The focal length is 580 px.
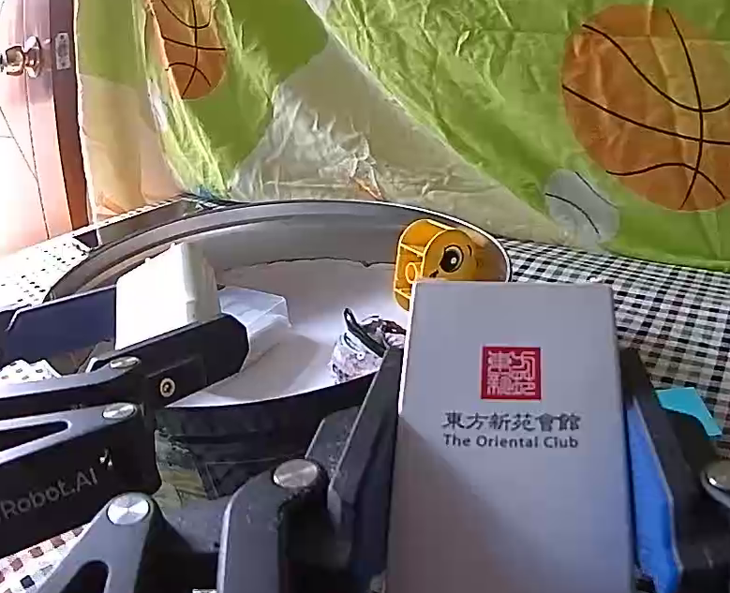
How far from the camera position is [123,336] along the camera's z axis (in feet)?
0.597

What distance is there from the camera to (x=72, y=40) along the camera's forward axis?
72.5 cm

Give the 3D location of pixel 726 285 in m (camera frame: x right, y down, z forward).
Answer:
(0.276, -0.002, 0.382)

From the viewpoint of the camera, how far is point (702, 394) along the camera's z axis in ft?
0.898

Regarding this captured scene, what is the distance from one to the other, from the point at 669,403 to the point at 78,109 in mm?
844

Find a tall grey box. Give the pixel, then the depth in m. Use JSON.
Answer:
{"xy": [512, 509], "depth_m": 0.089}

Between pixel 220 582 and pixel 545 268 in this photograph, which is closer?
pixel 220 582

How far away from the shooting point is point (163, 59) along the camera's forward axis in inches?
24.27

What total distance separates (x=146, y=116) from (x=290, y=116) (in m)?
0.263

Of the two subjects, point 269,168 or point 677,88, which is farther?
point 269,168

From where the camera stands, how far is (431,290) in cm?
11.5

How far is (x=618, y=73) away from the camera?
371mm

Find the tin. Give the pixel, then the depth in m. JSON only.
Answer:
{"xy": [278, 217], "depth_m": 0.438}

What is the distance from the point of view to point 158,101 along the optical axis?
2.169 ft

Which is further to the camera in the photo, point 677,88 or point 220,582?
point 677,88

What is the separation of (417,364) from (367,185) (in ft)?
1.544

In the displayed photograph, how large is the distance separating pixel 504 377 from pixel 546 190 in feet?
1.316

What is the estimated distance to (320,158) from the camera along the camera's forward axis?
57.8 cm

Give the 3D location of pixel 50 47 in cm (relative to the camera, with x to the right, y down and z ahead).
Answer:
(-50.0, -33.9, 71.8)
